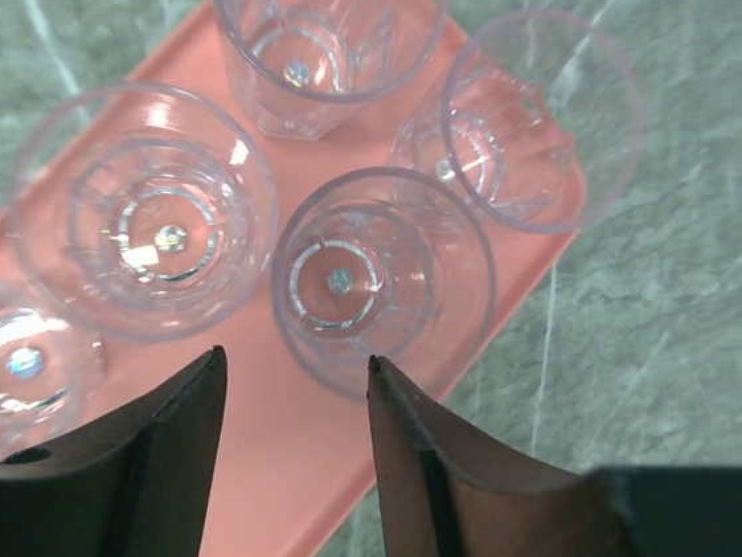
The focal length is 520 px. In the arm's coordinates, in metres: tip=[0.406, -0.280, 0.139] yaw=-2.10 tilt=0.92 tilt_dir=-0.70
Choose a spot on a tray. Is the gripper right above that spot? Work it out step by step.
Tray: at (294, 469)
Spot straight below the gripper: (255, 341)
Offset right in the picture ≈ 0.021 m
Offset up in the picture ≈ -0.067 m
Picture right, in the arm's axes = (cos(yaw), sin(yaw)) = (cos(-2.10), sin(-2.10)) = (-0.505, -0.863)
Picture up, in the arm's axes = (-sin(yaw), cos(yaw)) = (0.863, -0.505)
Move = offset right · picture right + offset up · picture up = 0.021 · (-0.505, -0.863) + (-0.067) · (0.863, -0.505) = (-0.068, 0.016) m
New position = tip + move = (0.406, -0.280) + (-0.068, 0.016) = (0.338, -0.264) m
Distance to move = √((-0.068)² + 0.016²) = 0.070 m
Lined up (within 0.02 m)? 0.070 ≥ 0.02, so no
